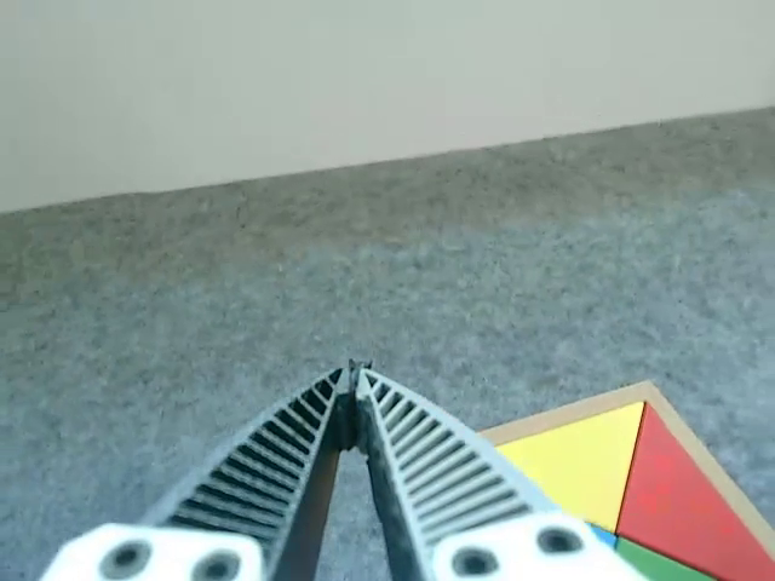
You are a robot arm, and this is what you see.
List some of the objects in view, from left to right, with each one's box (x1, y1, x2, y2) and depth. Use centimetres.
- wooden tangram puzzle: [482, 382, 775, 581]; 23.7 cm
- yellow triangle block: [498, 402, 644, 531]; 23.7 cm
- red triangle block: [616, 405, 775, 581]; 22.1 cm

